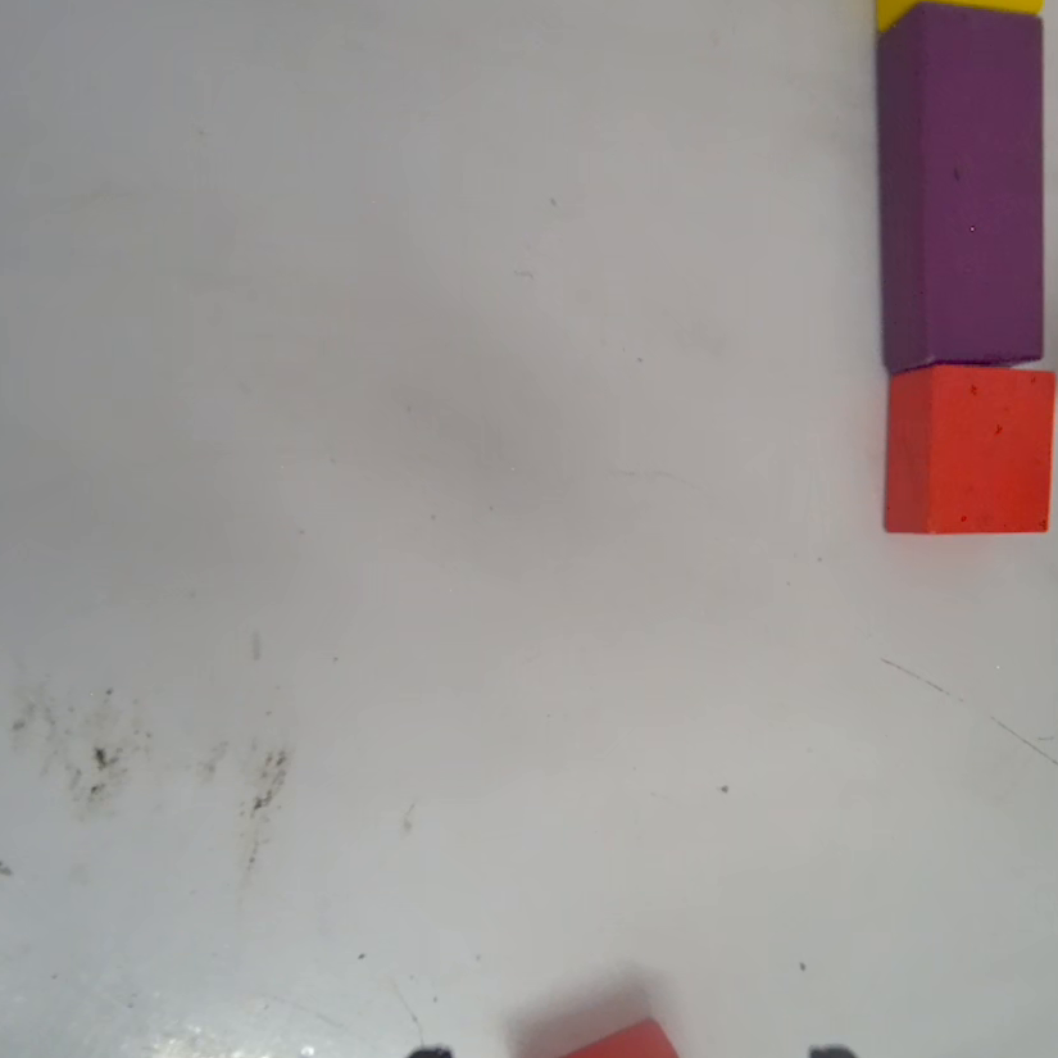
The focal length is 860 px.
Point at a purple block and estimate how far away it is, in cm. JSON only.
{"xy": [957, 60], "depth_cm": 15.6}
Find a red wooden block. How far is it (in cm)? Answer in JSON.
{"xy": [966, 418], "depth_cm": 16.3}
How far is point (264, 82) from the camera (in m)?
0.134
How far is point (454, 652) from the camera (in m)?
0.152
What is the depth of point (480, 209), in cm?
14.6
